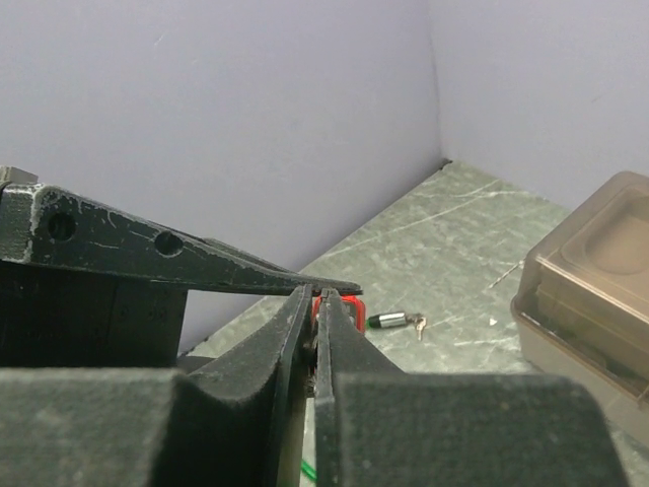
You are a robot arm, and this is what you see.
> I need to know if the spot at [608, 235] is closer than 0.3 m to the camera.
No.
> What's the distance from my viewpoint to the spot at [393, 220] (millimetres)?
876 mm.
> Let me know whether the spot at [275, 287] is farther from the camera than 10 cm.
Yes.
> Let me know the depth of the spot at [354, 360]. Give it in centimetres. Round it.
Roughly 8 cm.
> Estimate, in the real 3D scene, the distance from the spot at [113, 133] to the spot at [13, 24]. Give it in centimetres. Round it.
It comes to 15 cm.
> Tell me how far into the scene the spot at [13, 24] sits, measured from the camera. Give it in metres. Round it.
Depth: 0.47 m.
